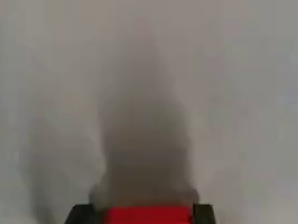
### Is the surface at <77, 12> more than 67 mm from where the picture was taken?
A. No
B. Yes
B. Yes

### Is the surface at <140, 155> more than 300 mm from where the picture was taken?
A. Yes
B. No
B. No

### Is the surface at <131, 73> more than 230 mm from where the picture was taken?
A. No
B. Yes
A. No

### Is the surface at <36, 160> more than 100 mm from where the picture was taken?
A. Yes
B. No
A. Yes

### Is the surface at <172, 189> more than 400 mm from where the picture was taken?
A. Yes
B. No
B. No

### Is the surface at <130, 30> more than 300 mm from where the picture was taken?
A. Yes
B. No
B. No

